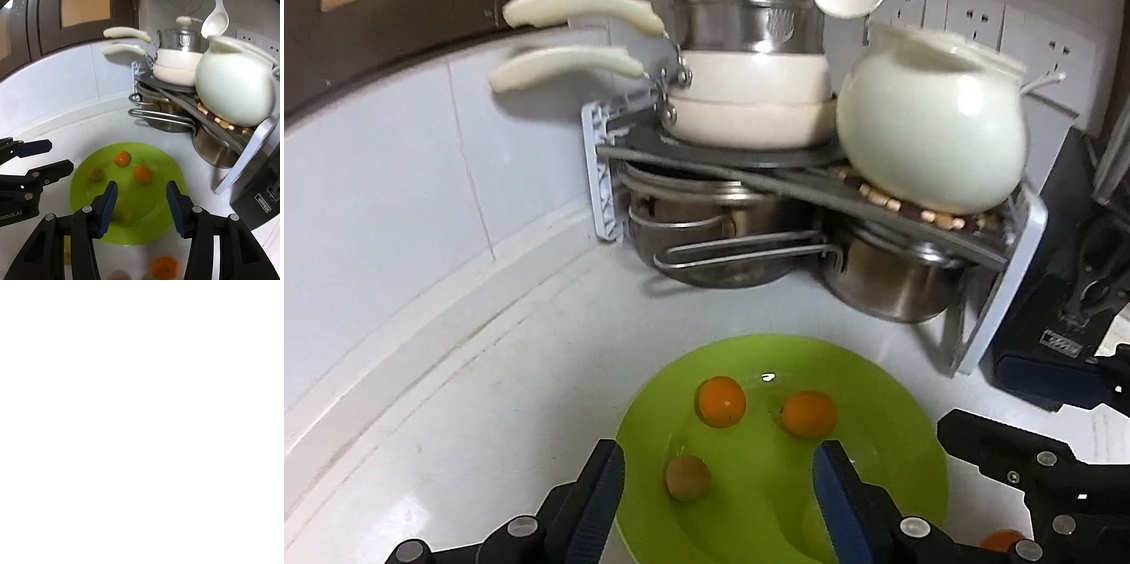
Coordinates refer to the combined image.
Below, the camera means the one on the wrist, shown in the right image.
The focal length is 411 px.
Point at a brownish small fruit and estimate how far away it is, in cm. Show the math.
Position in the image: (686, 479)
Endpoints: (664, 481), (712, 476)
Apparent size = sqrt((712 - 664)^2 + (481 - 476)^2) = 48 px
True size: about 2.9 cm
Distance = focal length * true size / apparent size = 411 * 2.9 / 48 = 24.8 cm
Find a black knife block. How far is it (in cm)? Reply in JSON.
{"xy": [1052, 308], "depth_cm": 25.1}
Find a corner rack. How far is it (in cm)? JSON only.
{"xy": [790, 177], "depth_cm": 30.1}
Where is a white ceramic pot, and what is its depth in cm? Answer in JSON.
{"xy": [930, 123], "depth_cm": 20.9}
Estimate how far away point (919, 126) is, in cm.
21.3
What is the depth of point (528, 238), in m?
0.380
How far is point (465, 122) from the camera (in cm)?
26.3
